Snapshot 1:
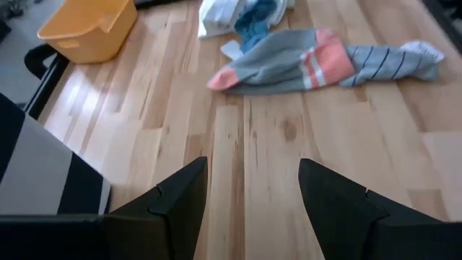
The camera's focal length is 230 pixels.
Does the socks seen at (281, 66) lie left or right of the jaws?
right

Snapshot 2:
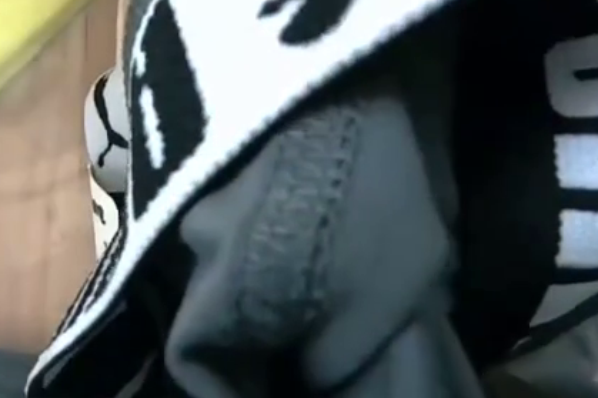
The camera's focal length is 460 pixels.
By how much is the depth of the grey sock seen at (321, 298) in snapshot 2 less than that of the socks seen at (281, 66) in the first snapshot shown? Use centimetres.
31.5 cm

